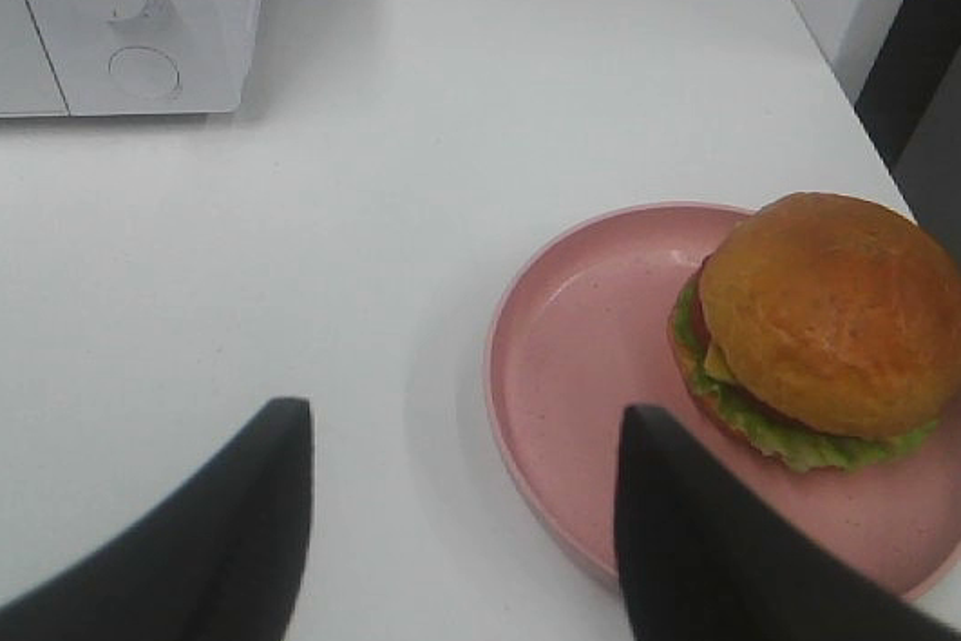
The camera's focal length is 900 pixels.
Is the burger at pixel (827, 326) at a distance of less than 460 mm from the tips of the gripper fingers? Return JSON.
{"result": true}
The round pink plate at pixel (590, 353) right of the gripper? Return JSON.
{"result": true}
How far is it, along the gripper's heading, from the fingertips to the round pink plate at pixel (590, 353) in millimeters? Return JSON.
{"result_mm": 262}
